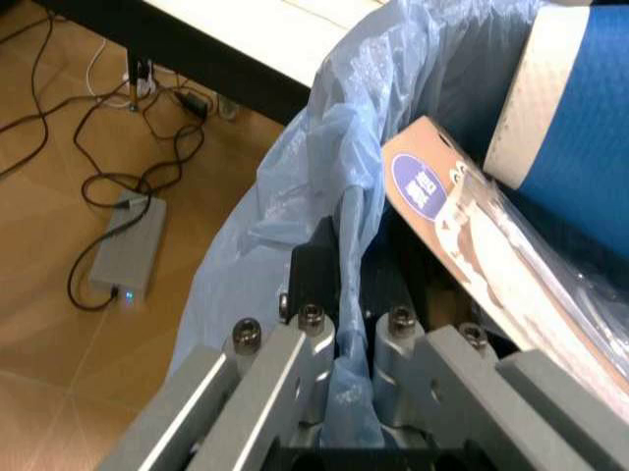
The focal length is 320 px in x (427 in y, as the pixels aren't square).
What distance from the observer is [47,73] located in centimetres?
111.1

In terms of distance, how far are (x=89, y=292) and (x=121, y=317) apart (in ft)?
0.31

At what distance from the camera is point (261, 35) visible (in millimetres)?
235

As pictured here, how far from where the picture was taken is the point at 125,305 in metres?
0.85

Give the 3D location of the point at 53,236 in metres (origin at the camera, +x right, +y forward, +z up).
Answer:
(-0.705, 0.864, 0.001)

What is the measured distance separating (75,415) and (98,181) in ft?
1.75

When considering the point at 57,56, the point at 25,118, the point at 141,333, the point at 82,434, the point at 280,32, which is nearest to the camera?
the point at 280,32

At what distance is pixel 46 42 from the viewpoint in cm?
117.4

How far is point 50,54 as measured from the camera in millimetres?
1155

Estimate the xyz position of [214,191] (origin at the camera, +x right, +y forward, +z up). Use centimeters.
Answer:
(-34.8, 113.9, 12.2)

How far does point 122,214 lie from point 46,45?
68.5 cm

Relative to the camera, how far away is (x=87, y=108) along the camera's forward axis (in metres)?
1.10

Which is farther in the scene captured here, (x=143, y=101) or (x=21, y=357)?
(x=143, y=101)

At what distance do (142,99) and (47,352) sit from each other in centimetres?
76.8

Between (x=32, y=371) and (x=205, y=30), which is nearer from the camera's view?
(x=205, y=30)

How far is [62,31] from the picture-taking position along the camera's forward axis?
4.031ft

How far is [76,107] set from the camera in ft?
3.57

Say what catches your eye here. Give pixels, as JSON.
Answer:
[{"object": "crinkled light-blue bag", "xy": [295, 196]}, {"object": "printed card", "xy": [462, 226]}]
